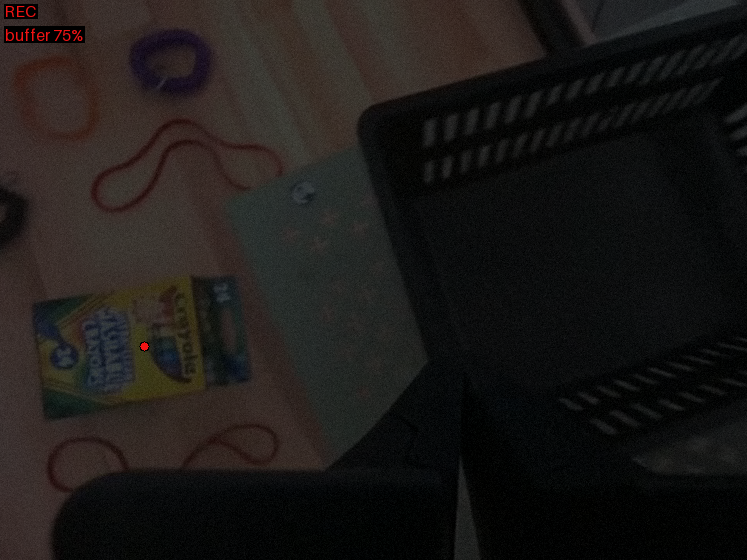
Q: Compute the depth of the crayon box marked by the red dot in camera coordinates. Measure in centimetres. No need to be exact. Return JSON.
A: {"estimate_cm": 30}
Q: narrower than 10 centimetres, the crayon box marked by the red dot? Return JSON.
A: {"estimate": true}
